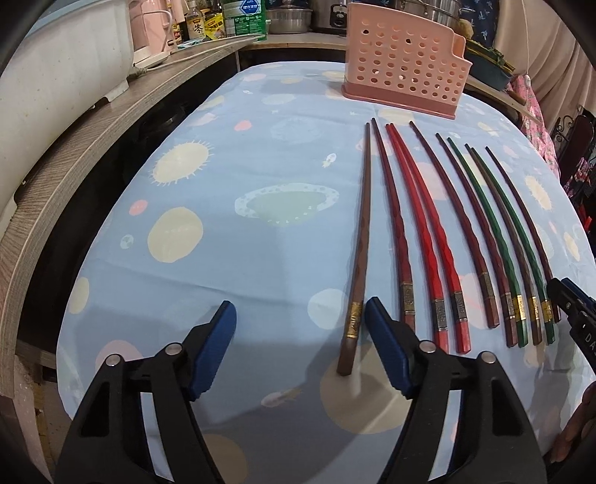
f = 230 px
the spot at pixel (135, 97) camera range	18.4 centimetres
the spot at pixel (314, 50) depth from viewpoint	46.3 centimetres
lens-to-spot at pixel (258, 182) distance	17.5 centimetres
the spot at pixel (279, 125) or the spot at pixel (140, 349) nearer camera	The spot at pixel (140, 349)
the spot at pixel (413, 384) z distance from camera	5.6 centimetres
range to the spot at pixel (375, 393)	9.5 centimetres
